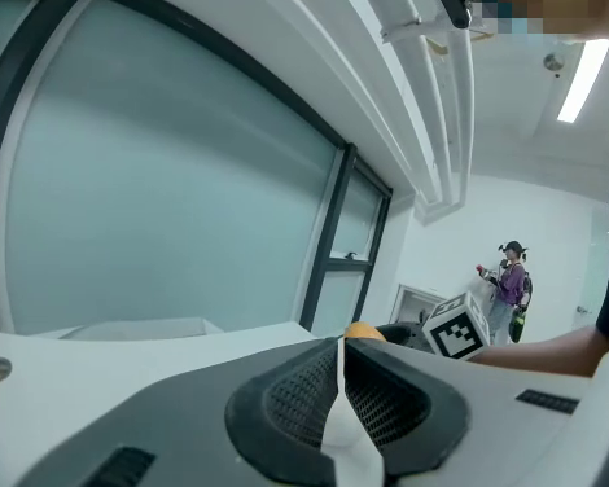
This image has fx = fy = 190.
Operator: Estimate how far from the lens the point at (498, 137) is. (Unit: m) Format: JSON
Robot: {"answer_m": 1.86}
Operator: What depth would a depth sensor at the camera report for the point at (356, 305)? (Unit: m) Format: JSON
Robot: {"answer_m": 2.14}
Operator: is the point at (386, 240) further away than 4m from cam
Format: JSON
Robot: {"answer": false}
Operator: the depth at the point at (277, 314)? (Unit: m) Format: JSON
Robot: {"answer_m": 1.33}
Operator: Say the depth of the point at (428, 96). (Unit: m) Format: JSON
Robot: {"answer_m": 0.81}
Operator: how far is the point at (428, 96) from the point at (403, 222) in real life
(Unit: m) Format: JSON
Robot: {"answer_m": 1.32}
